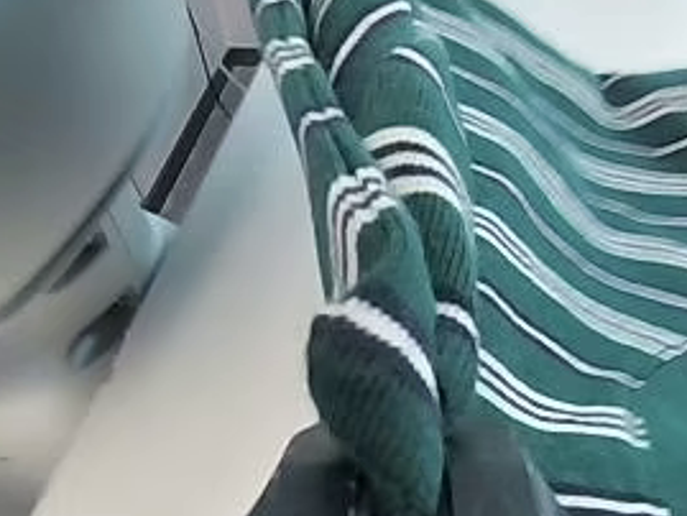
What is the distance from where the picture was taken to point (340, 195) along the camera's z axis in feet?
0.292

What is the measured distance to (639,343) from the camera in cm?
18.3

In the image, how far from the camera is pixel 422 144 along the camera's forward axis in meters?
0.100

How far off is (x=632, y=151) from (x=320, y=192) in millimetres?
183

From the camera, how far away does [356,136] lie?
103 mm

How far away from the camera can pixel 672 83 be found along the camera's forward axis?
0.896 ft

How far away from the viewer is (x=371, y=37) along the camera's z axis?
0.399 feet

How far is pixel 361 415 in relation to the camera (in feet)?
0.218

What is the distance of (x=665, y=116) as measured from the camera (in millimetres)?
262

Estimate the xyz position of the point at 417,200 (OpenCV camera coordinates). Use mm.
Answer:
(9, -6, 91)

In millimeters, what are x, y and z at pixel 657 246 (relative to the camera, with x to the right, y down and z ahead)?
(86, -3, 212)

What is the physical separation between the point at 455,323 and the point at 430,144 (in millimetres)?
29

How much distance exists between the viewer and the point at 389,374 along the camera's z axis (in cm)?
6.7

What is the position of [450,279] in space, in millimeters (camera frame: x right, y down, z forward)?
(12, 2, 85)
